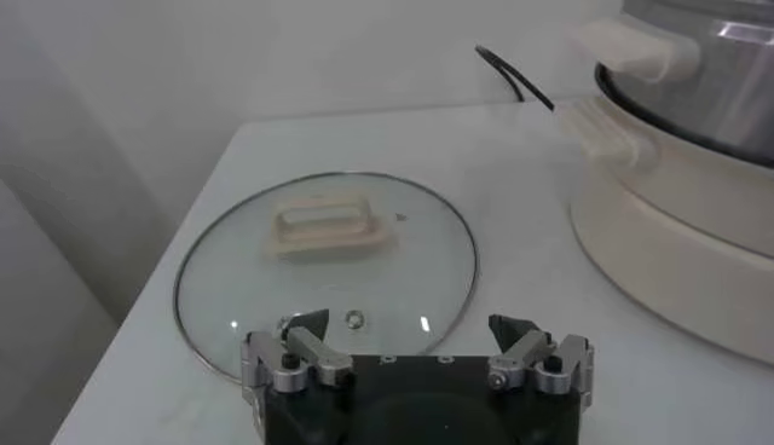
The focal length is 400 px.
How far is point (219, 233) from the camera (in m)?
0.421
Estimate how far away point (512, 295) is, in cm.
34.4
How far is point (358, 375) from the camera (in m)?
0.150
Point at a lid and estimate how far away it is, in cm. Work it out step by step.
Position in the image: (345, 243)
Endpoints: (174, 293), (475, 247)
Span in pixels = √((475 − 174)² + (293 − 247)²) = 304 px
Real span ≈ 28.3 cm
Depth = focal length × real span ÷ span in pixels = 400 × 28.3 ÷ 304 = 37.2 cm
